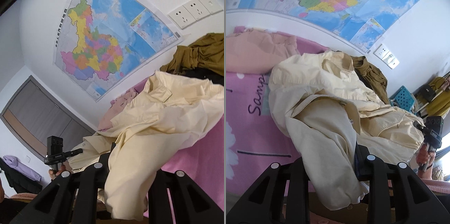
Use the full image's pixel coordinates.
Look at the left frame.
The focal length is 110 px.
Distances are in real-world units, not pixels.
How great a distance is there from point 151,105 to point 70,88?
104.5cm

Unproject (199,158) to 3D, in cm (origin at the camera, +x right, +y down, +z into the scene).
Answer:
(19.2, 9.9, 15.9)

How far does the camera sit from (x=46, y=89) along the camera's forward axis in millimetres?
1529

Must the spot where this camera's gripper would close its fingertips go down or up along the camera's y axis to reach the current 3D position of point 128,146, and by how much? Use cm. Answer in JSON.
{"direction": "up", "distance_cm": 2.2}

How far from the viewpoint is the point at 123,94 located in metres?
0.764

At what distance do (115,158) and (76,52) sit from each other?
2.644ft

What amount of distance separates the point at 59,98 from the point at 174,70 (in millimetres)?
1653

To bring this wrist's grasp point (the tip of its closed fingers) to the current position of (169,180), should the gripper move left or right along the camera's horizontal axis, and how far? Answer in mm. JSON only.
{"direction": "right", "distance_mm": 30}

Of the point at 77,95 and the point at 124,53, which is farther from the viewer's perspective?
the point at 77,95

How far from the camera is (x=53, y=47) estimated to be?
723mm

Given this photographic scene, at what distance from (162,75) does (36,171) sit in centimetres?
197.6

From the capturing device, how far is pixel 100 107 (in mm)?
1145

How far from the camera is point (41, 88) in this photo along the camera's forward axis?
4.922ft

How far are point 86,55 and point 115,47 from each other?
24.4 centimetres

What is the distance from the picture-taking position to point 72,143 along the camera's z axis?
1550 millimetres

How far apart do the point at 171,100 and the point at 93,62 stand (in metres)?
0.578

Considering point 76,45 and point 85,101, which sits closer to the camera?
point 76,45

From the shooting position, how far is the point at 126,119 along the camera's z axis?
0.438 m

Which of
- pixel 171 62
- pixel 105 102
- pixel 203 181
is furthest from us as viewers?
pixel 105 102

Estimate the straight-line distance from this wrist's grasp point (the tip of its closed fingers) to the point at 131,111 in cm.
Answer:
30.1

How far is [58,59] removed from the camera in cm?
83.6

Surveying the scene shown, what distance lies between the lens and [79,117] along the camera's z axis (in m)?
1.683

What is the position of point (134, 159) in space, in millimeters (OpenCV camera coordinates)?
(14, 30, 62)

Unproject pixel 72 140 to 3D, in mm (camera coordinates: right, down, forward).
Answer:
(-628, 434, 1564)

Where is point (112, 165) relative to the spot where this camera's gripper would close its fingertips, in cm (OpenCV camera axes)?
(-1.3, -0.7, -5.4)

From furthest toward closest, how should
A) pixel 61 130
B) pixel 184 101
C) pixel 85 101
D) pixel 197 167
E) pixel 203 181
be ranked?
pixel 61 130 > pixel 85 101 > pixel 184 101 > pixel 197 167 > pixel 203 181
